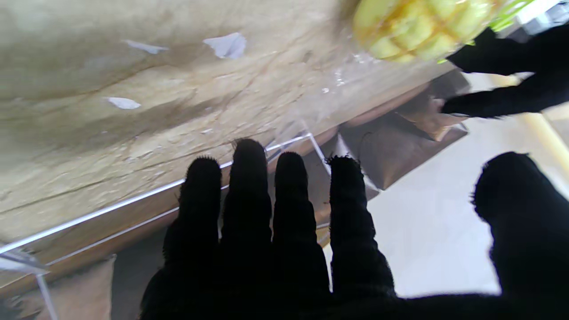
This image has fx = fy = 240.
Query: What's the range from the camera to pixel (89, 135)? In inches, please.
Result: 6.0
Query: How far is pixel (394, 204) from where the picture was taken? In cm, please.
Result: 63.4
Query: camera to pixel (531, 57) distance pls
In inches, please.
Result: 7.5
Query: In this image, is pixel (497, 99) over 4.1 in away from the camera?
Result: Yep
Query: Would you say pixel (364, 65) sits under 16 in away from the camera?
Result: Yep
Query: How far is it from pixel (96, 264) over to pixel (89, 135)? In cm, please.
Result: 46.8
